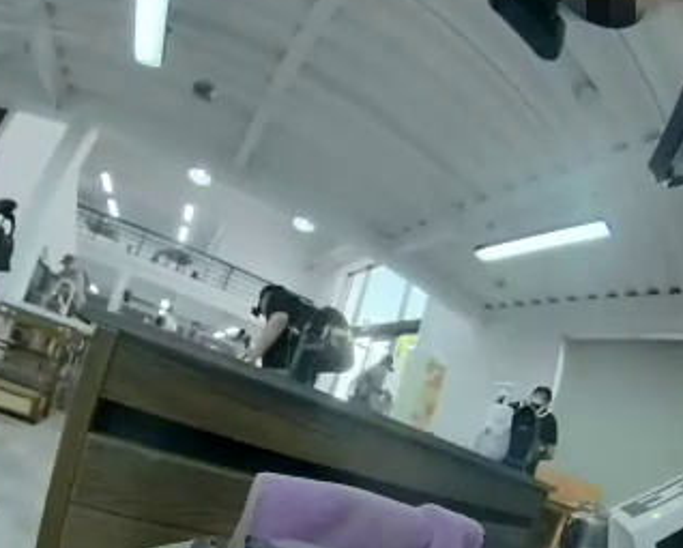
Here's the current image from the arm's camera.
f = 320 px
**Camera-to-cloth @ (349, 531) range (m)?**
0.12m.

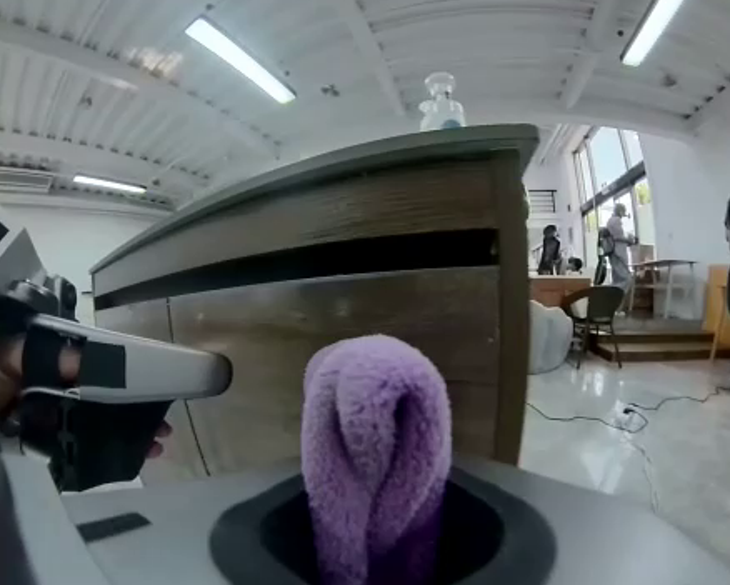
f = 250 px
**Camera-to-pixel (547, 374) range (m)?**
1.62m.

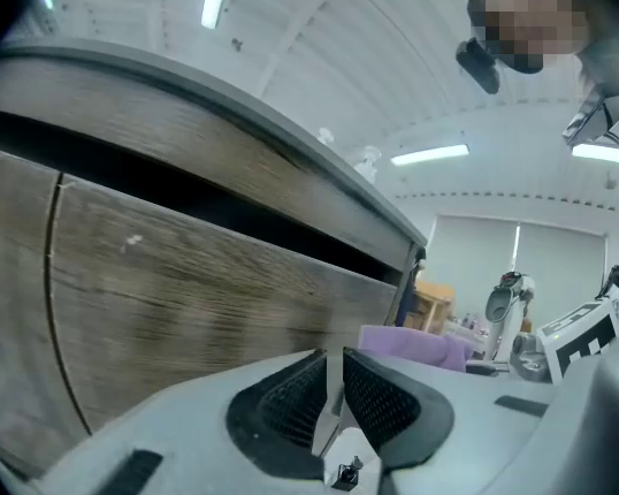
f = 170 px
**Camera-to-cloth @ (418, 344) range (m)?**
0.12m.

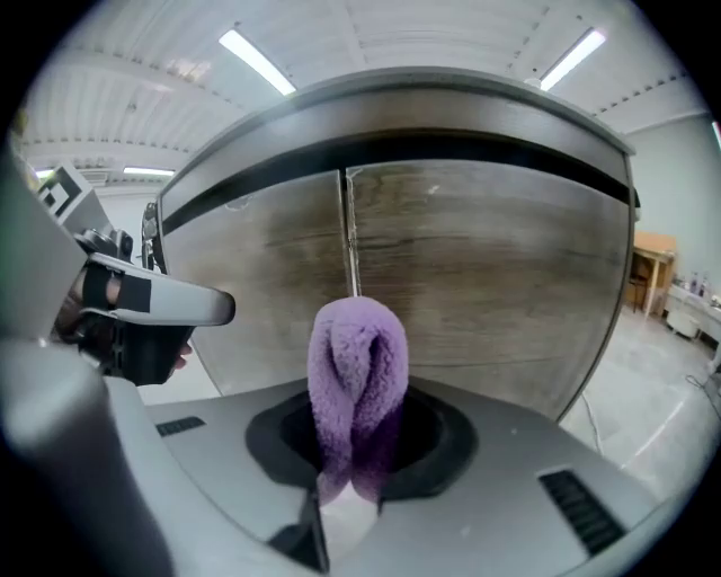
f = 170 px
**Camera-to-pixel (317, 216) range (m)?**
0.15m.

